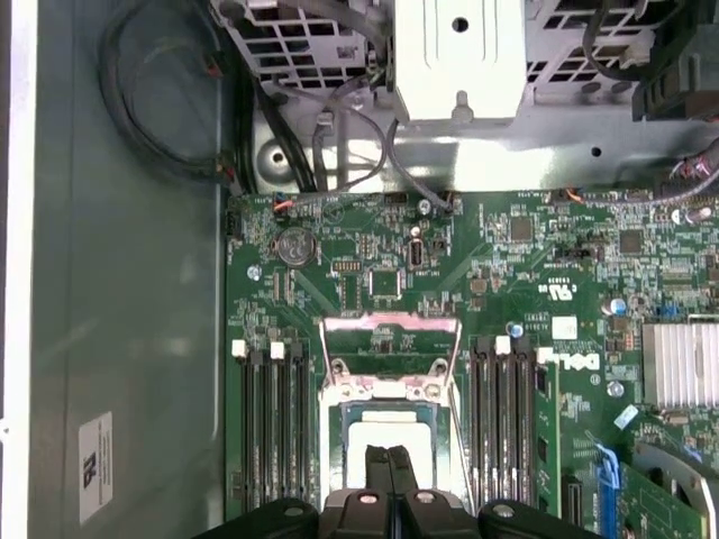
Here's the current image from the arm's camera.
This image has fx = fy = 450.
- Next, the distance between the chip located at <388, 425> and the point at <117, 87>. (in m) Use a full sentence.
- The distance separating the chip located at <388, 425> and the point at <117, 87> is roughly 0.191 metres.
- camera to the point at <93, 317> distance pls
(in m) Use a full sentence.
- Measured from the camera, the point at <93, 317> is 0.139 metres away.
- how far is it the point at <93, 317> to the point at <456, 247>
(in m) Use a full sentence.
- The vector from the point at <93, 317> to the point at <456, 247> has a length of 0.174 metres.
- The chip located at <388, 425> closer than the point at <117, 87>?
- nope
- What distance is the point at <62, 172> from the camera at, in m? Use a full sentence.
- The point at <62, 172> lies at roughly 0.126 metres from the camera.
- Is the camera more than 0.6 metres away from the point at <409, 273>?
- nope
